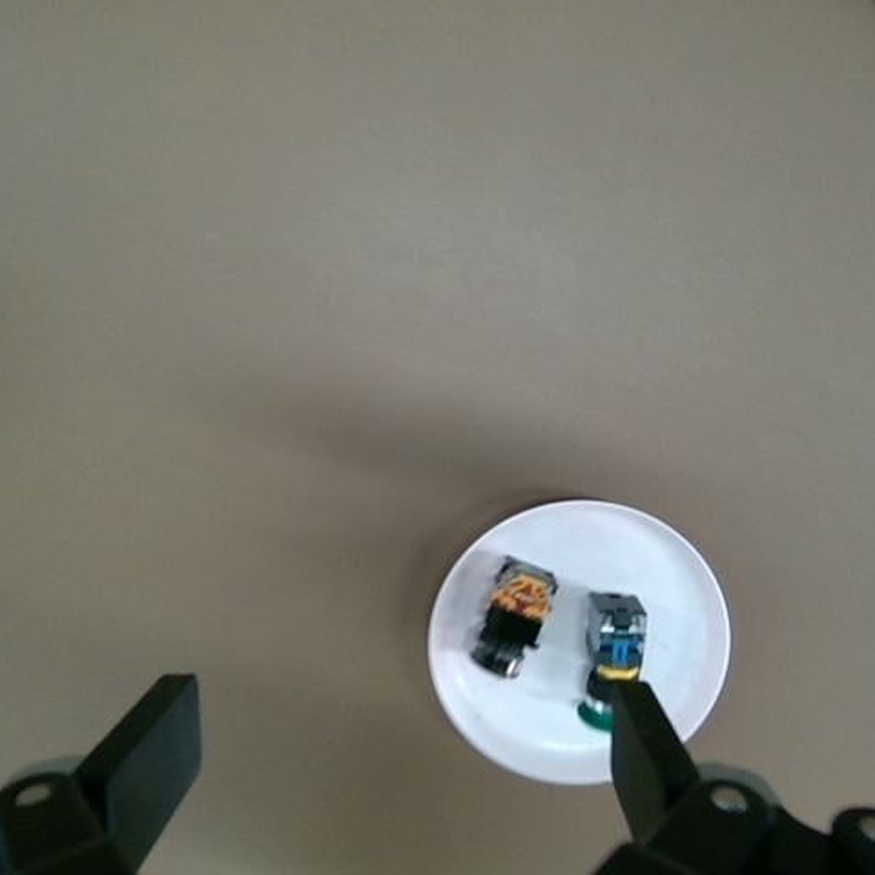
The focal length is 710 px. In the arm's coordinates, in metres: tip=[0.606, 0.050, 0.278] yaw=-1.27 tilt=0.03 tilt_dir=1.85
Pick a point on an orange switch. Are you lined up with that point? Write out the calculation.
Orange switch: pixel (514, 615)
Spot straight below the gripper: (450, 484)
Gap right in the picture: about 0.038 m
Gap up in the picture: about -0.073 m
Picture right, in the arm's axes = (cos(yaw), sin(yaw)) = (cos(-1.27), sin(-1.27)) = (0.296, -0.955)
Picture up, in the arm's axes = (-sin(yaw), cos(yaw)) = (0.955, 0.296)
Move = gap right * picture right + gap up * picture up = 0.038 * (0.296, -0.955) + (-0.073) * (0.955, 0.296) = (-0.058, -0.058) m
Goal = tip + move = (0.606, 0.050) + (-0.058, -0.058) = (0.548, -0.008) m
Length of the move = sqrt((-0.058)^2 + (-0.058)^2) = 0.082 m
Lined up (within 0.02 m)? 0.082 >= 0.02, so no
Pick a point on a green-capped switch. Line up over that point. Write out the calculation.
Green-capped switch: pixel (611, 648)
Spot straight below the gripper: (450, 484)
Gap right in the picture: about 0.096 m
Gap up in the picture: about -0.094 m
Picture right, in the arm's axes = (cos(yaw), sin(yaw)) = (cos(-1.27), sin(-1.27)) = (0.296, -0.955)
Picture up, in the arm's axes = (-sin(yaw), cos(yaw)) = (0.955, 0.296)
Move = gap right * picture right + gap up * picture up = 0.096 * (0.296, -0.955) + (-0.094) * (0.955, 0.296) = (-0.061, -0.120) m
Goal = tip + move = (0.606, 0.050) + (-0.061, -0.120) = (0.545, -0.070) m
Length of the move = sqrt((-0.061)^2 + (-0.120)^2) = 0.135 m
Lined up already (within 0.02 m)? 0.135 >= 0.02, so no
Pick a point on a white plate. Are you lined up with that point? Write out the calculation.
White plate: pixel (673, 566)
Spot straight below the gripper: (450, 484)
Gap right in the picture: about 0.139 m
Gap up in the picture: about -0.051 m
Picture right, in the arm's axes = (cos(yaw), sin(yaw)) = (cos(-1.27), sin(-1.27)) = (0.296, -0.955)
Picture up, in the arm's axes = (-sin(yaw), cos(yaw)) = (0.955, 0.296)
Move = gap right * picture right + gap up * picture up = 0.139 * (0.296, -0.955) + (-0.051) * (0.955, 0.296) = (-0.008, -0.148) m
Goal = tip + move = (0.606, 0.050) + (-0.008, -0.148) = (0.598, -0.098) m
Length of the move = sqrt((-0.008)^2 + (-0.148)^2) = 0.148 m
Lined up (within 0.02 m)? 0.148 >= 0.02, so no
